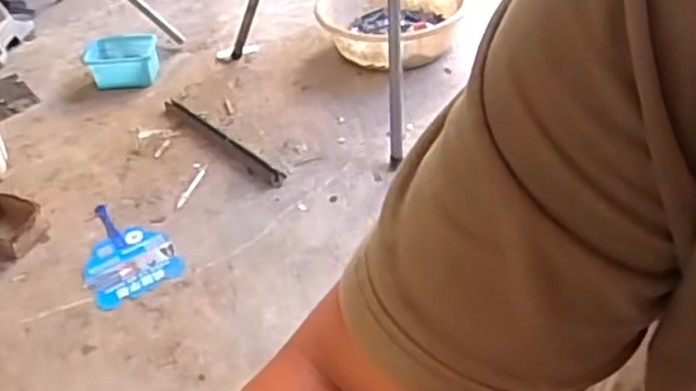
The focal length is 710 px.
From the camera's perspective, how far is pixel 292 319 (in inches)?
47.85

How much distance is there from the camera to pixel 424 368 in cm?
26.8

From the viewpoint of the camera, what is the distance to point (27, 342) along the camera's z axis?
118.1 centimetres

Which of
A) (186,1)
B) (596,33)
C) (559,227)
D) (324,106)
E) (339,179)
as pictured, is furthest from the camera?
(186,1)

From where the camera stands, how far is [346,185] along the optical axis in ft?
4.637

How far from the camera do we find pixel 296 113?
161.4 centimetres

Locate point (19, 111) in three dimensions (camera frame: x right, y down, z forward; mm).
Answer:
(-810, -208, 1729)

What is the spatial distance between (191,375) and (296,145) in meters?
0.568

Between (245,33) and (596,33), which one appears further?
(245,33)

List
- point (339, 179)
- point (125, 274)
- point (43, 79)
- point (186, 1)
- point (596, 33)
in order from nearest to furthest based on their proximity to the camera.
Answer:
point (596, 33)
point (125, 274)
point (339, 179)
point (43, 79)
point (186, 1)

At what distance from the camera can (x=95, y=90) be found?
174.9cm

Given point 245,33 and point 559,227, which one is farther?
point 245,33

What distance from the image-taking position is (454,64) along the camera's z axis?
5.638ft

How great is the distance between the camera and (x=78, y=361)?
44.89 inches

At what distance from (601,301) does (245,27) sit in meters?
1.623

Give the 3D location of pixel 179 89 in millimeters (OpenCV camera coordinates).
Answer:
(-413, -260, 1721)

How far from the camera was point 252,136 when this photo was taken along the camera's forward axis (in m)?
1.548

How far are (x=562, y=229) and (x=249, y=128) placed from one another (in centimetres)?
137.6

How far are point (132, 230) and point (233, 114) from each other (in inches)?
15.74

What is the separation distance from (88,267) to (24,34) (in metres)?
1.085

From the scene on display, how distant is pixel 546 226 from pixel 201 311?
1025 millimetres

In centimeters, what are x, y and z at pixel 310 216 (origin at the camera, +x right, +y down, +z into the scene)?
(-7.2, 4.0, 135.4)
